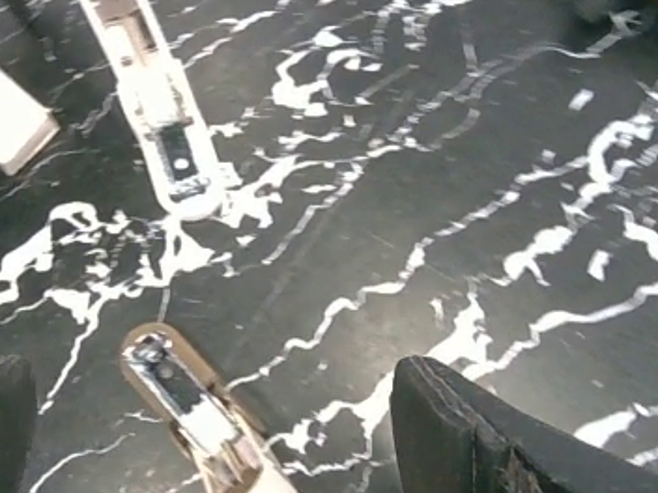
Find the real distance, not the image one, between the surface at (647, 17) and the surface at (275, 112).
A: 0.069 meters
B: 0.158 meters
C: 0.104 meters
B: 0.158 meters

what is distance of the surface at (595, 86) to the camera
A: 0.313 meters
B: 0.571 meters
A: 0.313 meters

Which lies at the greater depth: the surface at (316, 486) or the surface at (275, 112)?
A: the surface at (316, 486)
B: the surface at (275, 112)
B: the surface at (275, 112)

Tell me how far into the scene the surface at (647, 17) sits, measured from the camera.
A: 0.702 meters
B: 0.146 meters
C: 0.067 meters
D: 0.320 meters
D: 0.320 meters

